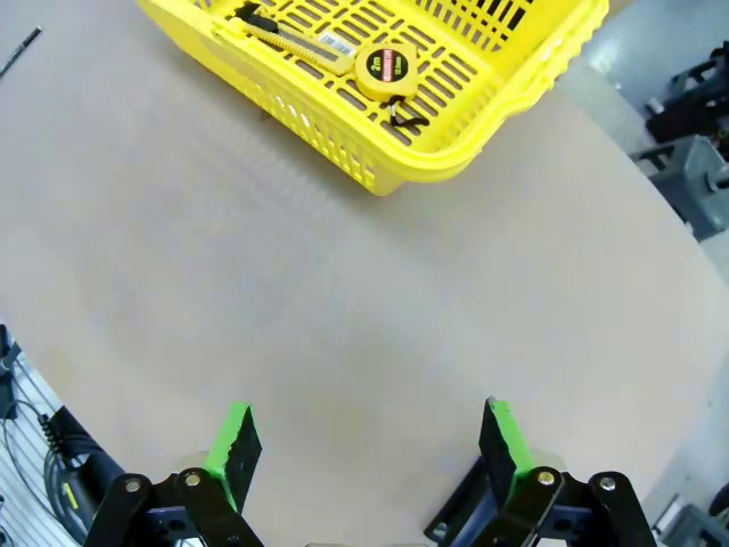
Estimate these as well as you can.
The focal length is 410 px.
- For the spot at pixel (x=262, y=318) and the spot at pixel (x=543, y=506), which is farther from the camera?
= spot at pixel (x=262, y=318)
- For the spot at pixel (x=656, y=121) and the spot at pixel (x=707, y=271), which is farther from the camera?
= spot at pixel (x=656, y=121)
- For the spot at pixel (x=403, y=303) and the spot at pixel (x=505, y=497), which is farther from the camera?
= spot at pixel (x=403, y=303)
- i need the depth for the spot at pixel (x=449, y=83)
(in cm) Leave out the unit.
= 36.7
